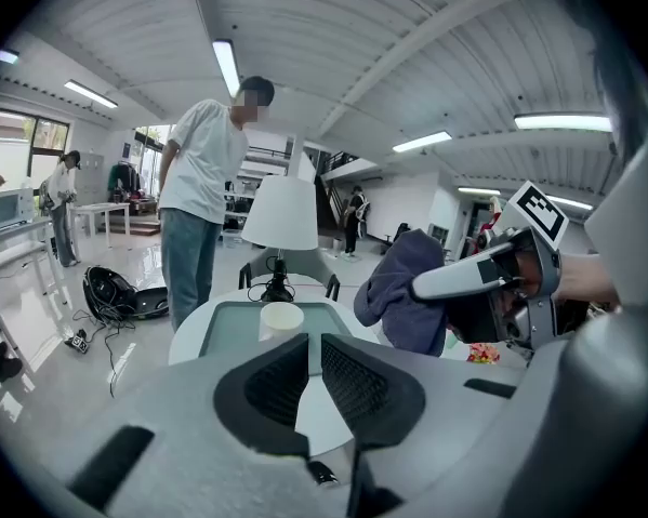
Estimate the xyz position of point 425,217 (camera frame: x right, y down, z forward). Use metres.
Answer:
(2.806, -1.115, 4.055)

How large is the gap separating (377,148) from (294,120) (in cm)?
200.8

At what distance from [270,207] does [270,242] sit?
8.3 cm

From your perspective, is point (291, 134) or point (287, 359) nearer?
point (287, 359)

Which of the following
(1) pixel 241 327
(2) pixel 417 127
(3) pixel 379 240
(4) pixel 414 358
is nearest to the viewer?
(4) pixel 414 358

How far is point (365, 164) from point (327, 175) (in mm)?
1479

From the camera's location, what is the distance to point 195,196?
0.54 meters

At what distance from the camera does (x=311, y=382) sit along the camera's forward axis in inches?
10.18

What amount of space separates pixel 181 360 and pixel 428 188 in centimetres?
528.4

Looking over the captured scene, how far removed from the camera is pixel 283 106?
7.390 ft

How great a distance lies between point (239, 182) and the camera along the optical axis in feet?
9.77

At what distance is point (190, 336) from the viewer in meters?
0.27

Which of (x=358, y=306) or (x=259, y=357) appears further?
(x=358, y=306)

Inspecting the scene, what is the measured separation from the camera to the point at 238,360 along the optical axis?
0.218ft

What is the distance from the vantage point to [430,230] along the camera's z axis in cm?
405.3

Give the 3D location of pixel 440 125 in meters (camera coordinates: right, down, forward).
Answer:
(1.977, -2.191, 1.932)

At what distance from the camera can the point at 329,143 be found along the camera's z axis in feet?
10.91

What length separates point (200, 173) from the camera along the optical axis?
1.782 ft

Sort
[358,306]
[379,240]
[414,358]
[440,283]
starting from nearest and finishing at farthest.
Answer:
[414,358] < [440,283] < [358,306] < [379,240]

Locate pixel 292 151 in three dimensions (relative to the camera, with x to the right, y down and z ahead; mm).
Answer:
(-669, -2355, 3154)

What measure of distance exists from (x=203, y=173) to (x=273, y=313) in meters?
0.69

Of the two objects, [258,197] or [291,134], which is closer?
[258,197]

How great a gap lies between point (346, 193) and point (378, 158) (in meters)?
1.92
